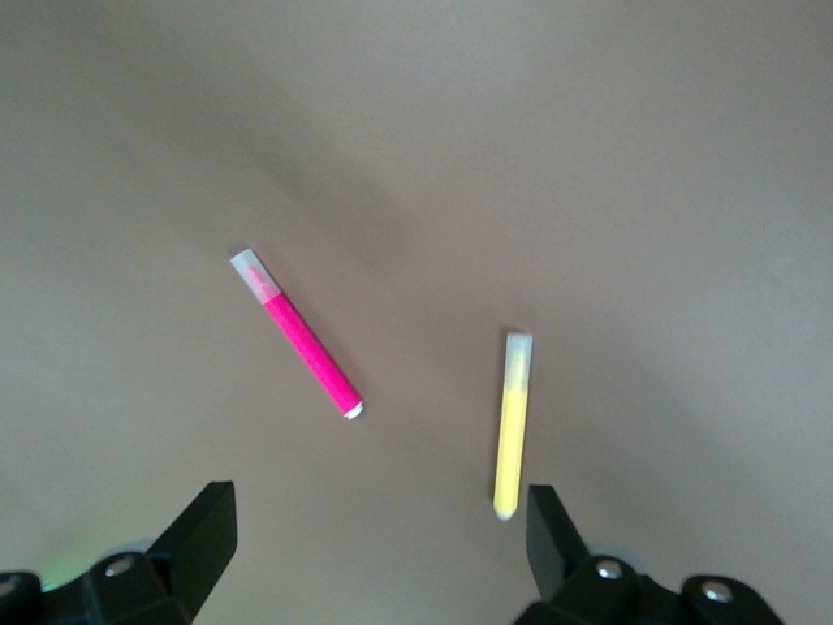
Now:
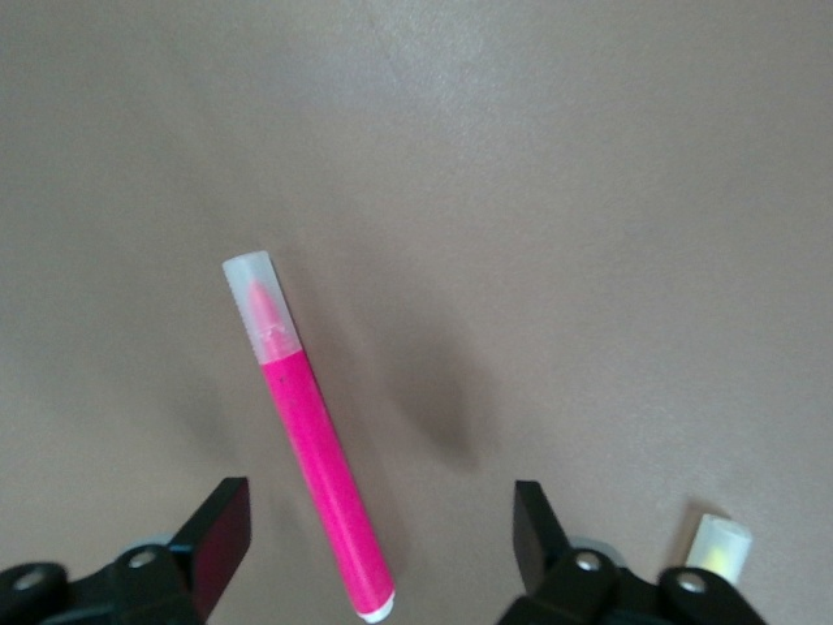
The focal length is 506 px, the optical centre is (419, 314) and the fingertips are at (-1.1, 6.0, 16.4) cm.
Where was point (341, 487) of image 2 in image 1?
[318, 354]
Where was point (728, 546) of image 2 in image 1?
[519, 352]
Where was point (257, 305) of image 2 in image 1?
[252, 276]
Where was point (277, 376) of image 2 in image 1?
[271, 308]
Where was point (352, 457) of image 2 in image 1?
[320, 337]
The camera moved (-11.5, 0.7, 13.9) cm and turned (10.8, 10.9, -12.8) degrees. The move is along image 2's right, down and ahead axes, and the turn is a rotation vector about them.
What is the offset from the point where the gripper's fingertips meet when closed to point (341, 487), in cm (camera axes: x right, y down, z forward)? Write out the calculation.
In image 1: (318, 354)
Lens distortion: small
With the camera's turn undone = (318, 354) rotated by (-10.8, -10.9, 12.8) degrees = (190, 420)
Parallax in x = 190 - 341 = -151 px
Pixels from centre = 190 - 419 = -229 px
Depth = (focal length * move right - pixels from centre * move ahead) / parallax = (506 * (-11.5) - (-229) * 13.9) / (-151) = (-5819 - (-3183.1)) / (-151) = -2635.9 / (-151) = 17.5 cm
Right of the camera = (x - centre x) * depth / focal length = (341 - 419) * 17.5 / 506 = -2.7 cm
Down from the camera = (y - centre y) * depth / focal length = (487 - 314) * 17.5 / 506 = 6.0 cm
Offset = (right, down, depth) - fingertips = (-2.7, 6.0, 17.5) - (-1.1, 6.0, 16.4) = (-1.6, 0.0, 1.1) cm
Is that point where the fingertips would close? maybe
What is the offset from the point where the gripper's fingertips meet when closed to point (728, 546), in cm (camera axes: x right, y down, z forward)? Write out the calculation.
In image 1: (519, 352)
Lens distortion: small
With the camera's turn undone = (519, 352) rotated by (-10.8, -10.9, 12.8) degrees = (402, 460)
Parallax in x = 402 - 728 = -326 px
Pixels from centre = 402 - 419 = -17 px
Depth = (focal length * move right - pixels from centre * move ahead) / parallax = (506 * (-11.5) - (-17) * 13.9) / (-326) = (-5819 - (-236.3)) / (-326) = -5582.7 / (-326) = 17.1 cm
Right of the camera ~ 10.6 cm
Down from the camera ~ 7.9 cm
Offset = (right, down, depth) - fingertips = (10.6, 7.9, 17.1) - (-1.1, 6.0, 16.4) = (11.7, 1.9, 0.7) cm
Is that point where the fingertips would close? no
